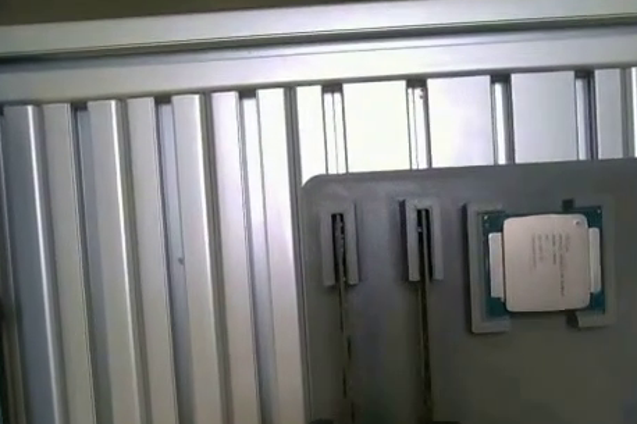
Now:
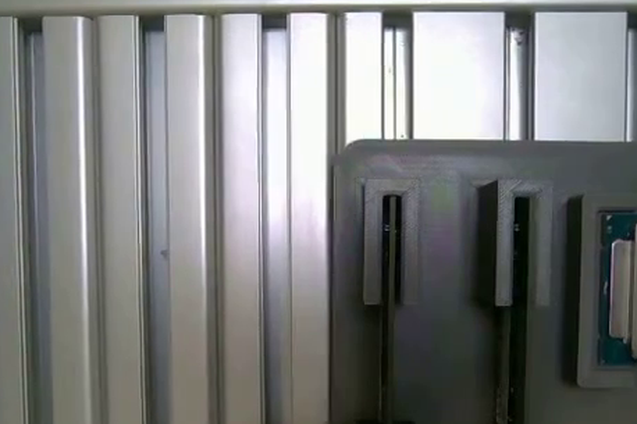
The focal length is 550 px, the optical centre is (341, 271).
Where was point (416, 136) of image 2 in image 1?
[351, 170]
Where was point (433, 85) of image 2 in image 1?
[360, 133]
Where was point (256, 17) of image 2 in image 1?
[234, 93]
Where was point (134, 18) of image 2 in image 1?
[150, 99]
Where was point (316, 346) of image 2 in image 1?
[291, 320]
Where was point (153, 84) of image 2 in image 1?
[166, 144]
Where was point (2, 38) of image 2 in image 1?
[60, 118]
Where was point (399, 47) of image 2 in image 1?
[335, 108]
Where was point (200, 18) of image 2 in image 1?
[196, 97]
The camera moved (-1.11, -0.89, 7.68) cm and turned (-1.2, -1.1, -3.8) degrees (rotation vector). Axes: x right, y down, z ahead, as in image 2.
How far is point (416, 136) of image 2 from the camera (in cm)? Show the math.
Match in image 1: (351, 170)
Lens distortion: small
Without the rotation = (351, 170) rotated by (1.2, 1.1, 3.8) degrees = (369, 159)
Shift in x = 369 − 416 = -47 px
Pixels from centre = 369 − 341 = 28 px
Depth = (focal length × move right − pixels from centre × move ahead) / shift = (550 × (-1.11) − 28 × 7.68) / (-47) = (-610.5 − 215.04) / (-47) = -825.54 / (-47) = 17.6 cm
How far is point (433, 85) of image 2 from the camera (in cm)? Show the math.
Match in image 1: (360, 133)
Lens distortion: small
Without the rotation = (360, 133) rotated by (1.2, 1.1, 3.8) degrees = (380, 122)
Shift in x = 380 − 433 = -53 px
Pixels from centre = 380 − 341 = 39 px
Depth = (focal length × move right − pixels from centre × move ahead) / shift = (550 × (-1.11) − 39 × 7.68) / (-53) = (-610.5 − 299.52) / (-53) = -910.02 / (-53) = 17.2 cm
